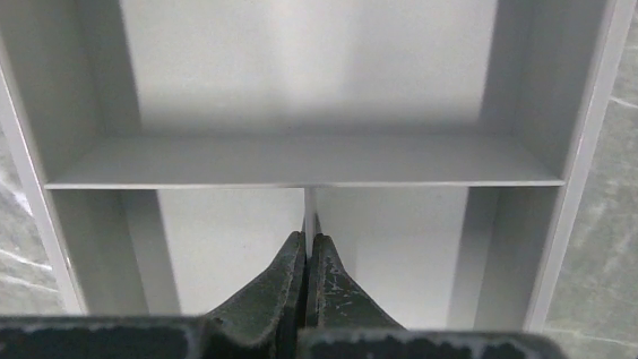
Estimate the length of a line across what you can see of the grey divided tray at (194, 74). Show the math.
Real span ≈ 14.6 cm
Edges: (3, 124), (600, 124)
Apparent span = 600 - 3 = 597 px
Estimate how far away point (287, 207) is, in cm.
15.9
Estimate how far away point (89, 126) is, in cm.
13.2
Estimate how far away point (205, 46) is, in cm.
13.4
